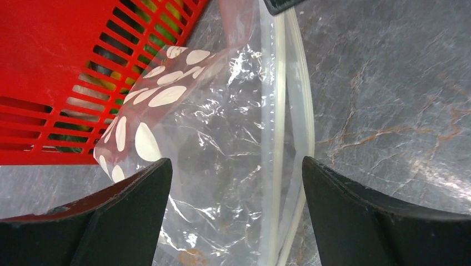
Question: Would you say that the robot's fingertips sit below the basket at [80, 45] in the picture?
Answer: Yes.

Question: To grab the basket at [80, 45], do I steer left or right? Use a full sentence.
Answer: With respect to the fingers, the basket at [80, 45] is located on the left.

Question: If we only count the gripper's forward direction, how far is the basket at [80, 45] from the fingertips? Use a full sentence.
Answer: Depth-wise, along the approach, the basket at [80, 45] lies in front of the fingers by 14.1 centimetres.

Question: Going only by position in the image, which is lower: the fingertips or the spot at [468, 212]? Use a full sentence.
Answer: In the image, the spot at [468, 212] appears lower than the fingertips.

